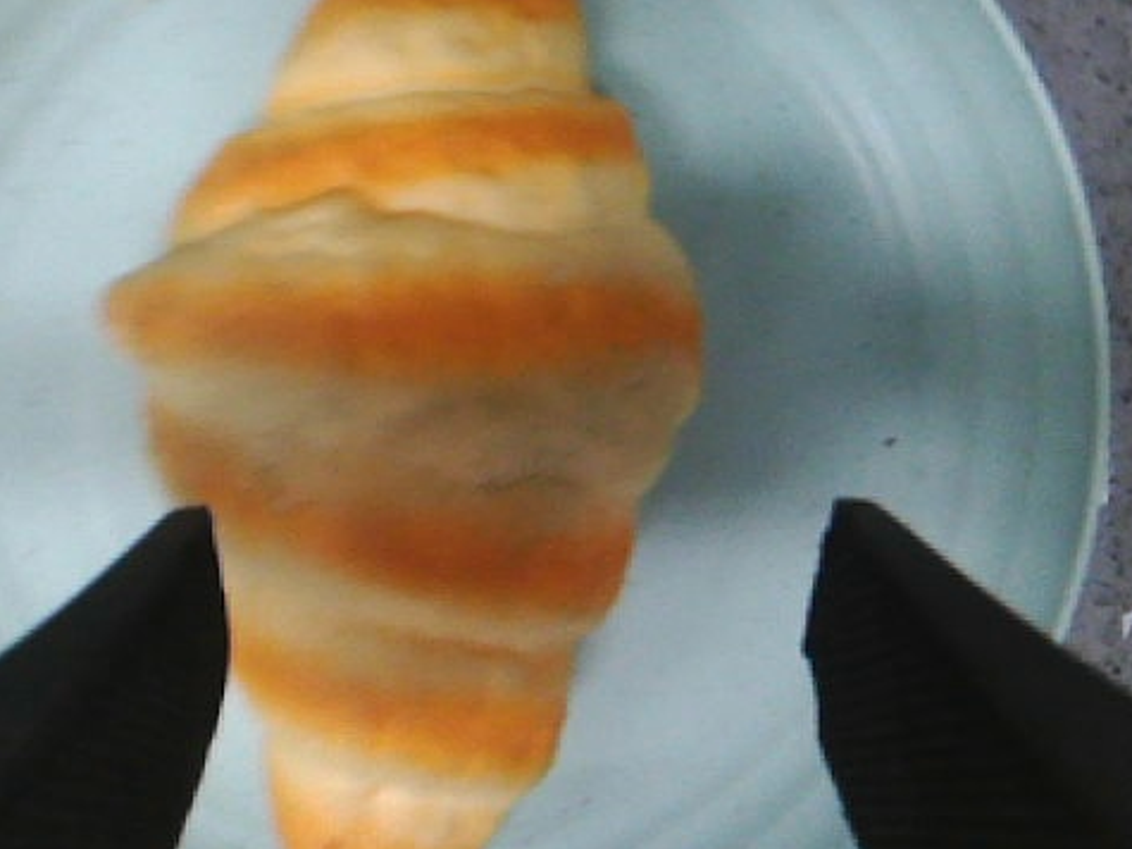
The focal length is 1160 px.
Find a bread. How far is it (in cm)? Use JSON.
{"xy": [415, 325], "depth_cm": 14.8}
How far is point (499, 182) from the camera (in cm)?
15.9
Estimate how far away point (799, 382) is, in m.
0.209
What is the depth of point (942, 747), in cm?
8.9
